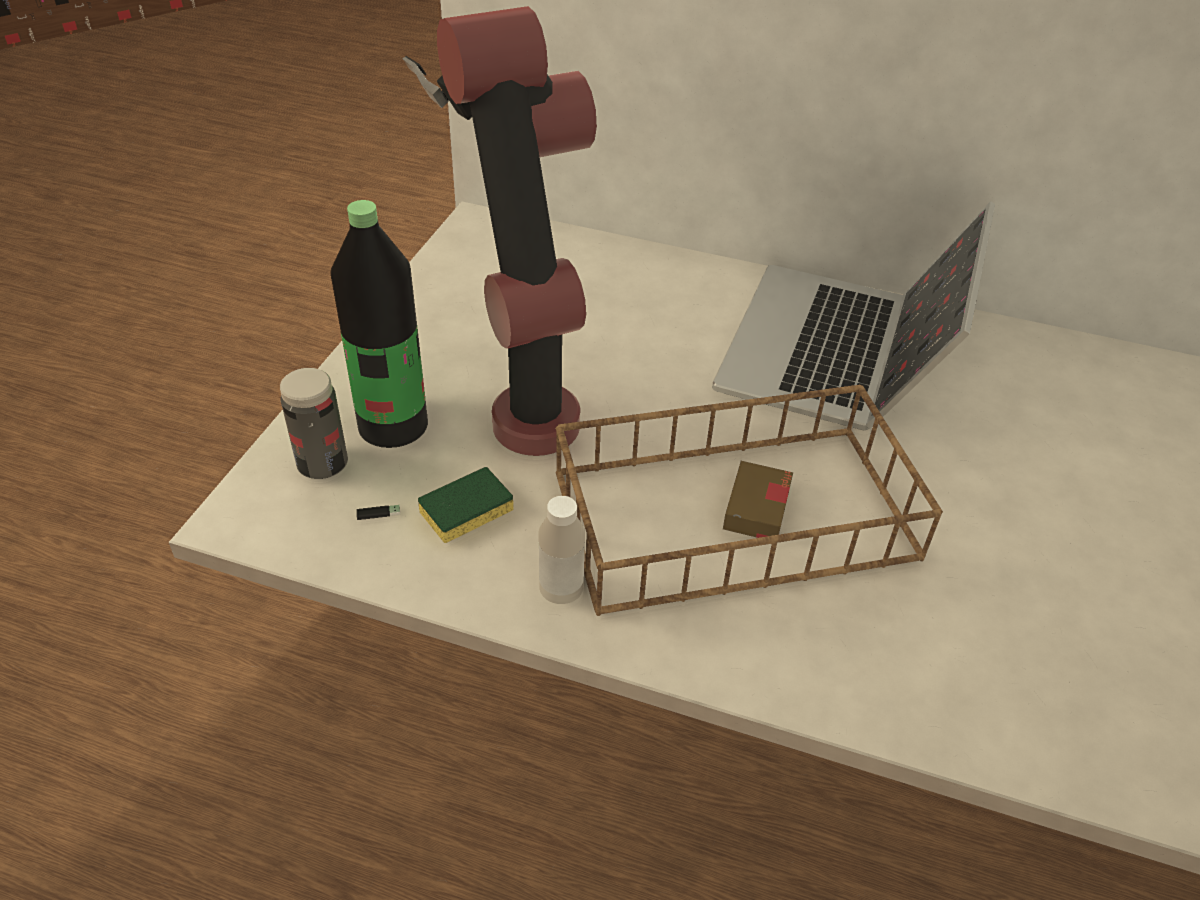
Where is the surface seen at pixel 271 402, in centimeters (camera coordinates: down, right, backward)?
(-10.4, -72.1, -225.4)

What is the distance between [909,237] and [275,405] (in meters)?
1.402

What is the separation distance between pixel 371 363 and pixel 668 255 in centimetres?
59.8

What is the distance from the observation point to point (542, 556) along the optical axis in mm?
1068

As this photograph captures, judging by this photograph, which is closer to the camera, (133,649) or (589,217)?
(589,217)

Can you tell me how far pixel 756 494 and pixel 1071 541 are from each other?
0.371 m

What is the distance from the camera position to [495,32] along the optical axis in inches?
40.76

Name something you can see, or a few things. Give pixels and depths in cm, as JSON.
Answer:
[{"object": "laptop", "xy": [853, 333], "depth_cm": 145.2}, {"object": "USB stick", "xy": [377, 512], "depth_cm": 118.5}]

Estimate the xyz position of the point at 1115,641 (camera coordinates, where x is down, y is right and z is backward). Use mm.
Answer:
(204, 550, -1095)

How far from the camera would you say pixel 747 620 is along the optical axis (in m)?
1.099

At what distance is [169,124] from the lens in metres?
3.162

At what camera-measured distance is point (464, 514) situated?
1163mm

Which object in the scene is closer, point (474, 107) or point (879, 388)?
point (474, 107)

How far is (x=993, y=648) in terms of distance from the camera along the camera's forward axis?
108.3cm

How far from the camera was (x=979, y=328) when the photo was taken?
1.492 metres

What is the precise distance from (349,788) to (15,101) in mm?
2724

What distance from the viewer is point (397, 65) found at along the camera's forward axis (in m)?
3.521

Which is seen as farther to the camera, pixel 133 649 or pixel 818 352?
pixel 133 649
